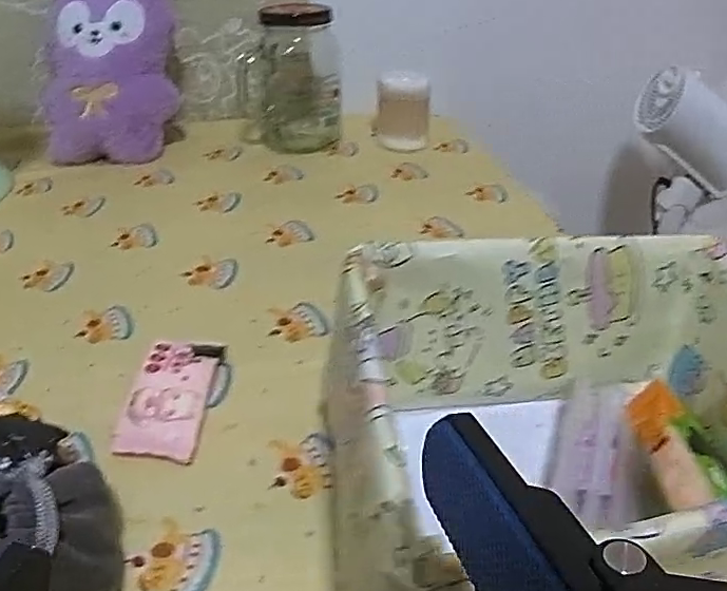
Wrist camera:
The estimated depth of pixel [508, 27] from the camera is 74 cm.
For pixel [537, 341] versus pixel [383, 391], closer to the camera is pixel [383, 391].
Pixel [554, 282] and pixel [492, 502] differ in depth, and the closer of them is pixel [492, 502].
Pixel [456, 474] appears at a camera distance of 11 cm.
Looking through the camera, pixel [466, 179] is about 59 cm away.
A string stretched from pixel [554, 282] to pixel [456, 474] would measure 20 cm.
The segment joining pixel [508, 27] and pixel [492, 502] has a length of 75 cm.
